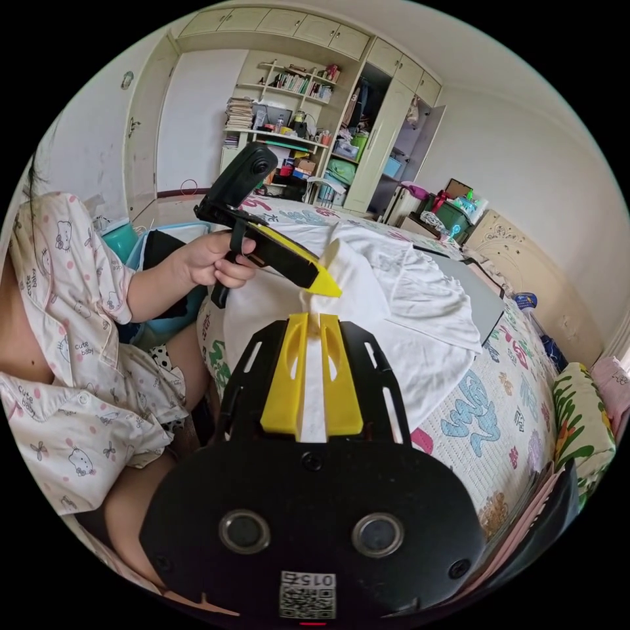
lens-to-point at (371, 397) distance (centimeters):
6.9
the point at (424, 190) distance to camera (centimeters):
232.5
distance the point at (443, 294) to the point at (403, 244) (centimeters):
36.4
